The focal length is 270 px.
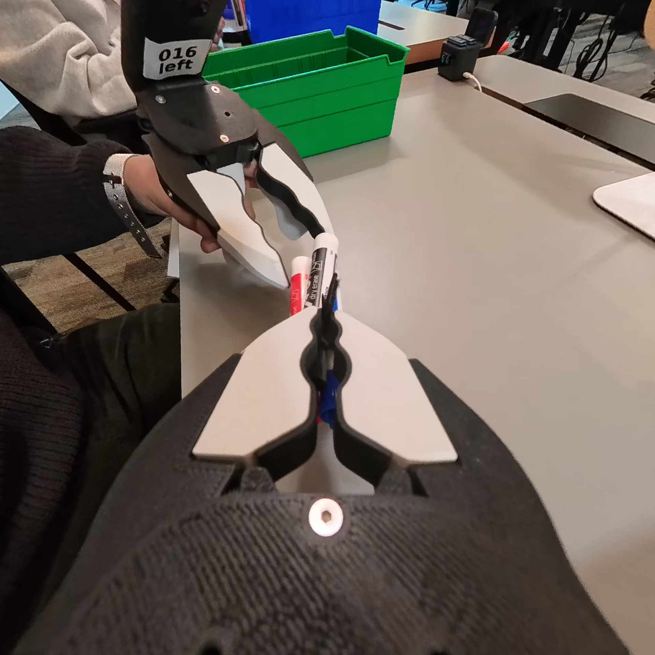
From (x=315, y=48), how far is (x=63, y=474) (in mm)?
688

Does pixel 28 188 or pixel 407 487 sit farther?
pixel 28 188

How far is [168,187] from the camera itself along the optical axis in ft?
0.56

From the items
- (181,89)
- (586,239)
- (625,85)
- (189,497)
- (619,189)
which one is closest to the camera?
(189,497)

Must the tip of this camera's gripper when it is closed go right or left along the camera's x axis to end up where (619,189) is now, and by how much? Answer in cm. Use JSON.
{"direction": "right", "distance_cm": 33.7}

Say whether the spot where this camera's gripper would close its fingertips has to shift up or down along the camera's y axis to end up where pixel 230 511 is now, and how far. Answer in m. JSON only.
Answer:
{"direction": "down", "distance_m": 0.041}

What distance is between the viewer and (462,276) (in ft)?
0.88

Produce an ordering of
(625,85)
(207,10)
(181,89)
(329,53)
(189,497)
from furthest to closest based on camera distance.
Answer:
(625,85) → (329,53) → (181,89) → (207,10) → (189,497)

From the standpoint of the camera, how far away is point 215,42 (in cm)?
58.7

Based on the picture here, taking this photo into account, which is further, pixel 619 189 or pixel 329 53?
pixel 329 53

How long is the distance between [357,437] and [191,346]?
221mm

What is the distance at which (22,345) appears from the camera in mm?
248

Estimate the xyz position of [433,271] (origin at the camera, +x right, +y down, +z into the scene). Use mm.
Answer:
(106, -57, 277)

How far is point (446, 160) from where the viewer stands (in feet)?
1.30

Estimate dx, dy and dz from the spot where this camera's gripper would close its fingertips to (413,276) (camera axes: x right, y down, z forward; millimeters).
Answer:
(86, -44, 129)

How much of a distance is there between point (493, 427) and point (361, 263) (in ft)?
0.61

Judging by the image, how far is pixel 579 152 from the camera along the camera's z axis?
378 millimetres

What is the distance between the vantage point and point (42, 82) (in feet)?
1.91

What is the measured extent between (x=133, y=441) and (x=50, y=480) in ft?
0.23

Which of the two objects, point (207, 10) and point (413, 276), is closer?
point (207, 10)

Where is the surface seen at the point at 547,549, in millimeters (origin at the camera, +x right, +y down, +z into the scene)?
(40, 41, 50)

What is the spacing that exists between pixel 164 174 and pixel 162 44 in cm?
6.6

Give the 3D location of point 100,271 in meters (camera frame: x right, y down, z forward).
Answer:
(-1.172, -0.291, 1.416)

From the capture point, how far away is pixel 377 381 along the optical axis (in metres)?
0.09

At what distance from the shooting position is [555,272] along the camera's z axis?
26.2cm

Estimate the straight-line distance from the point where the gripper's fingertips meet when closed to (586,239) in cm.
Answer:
31.1

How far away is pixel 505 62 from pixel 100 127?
3.092ft
